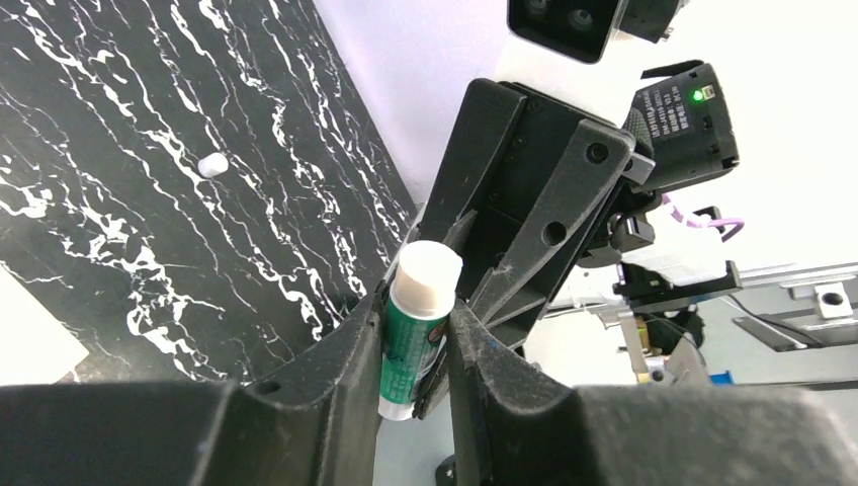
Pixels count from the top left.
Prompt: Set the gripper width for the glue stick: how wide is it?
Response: 0.017 meters.

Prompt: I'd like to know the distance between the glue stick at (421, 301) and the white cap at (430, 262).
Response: 0.011 meters.

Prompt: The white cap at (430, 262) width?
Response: 0.017 meters.

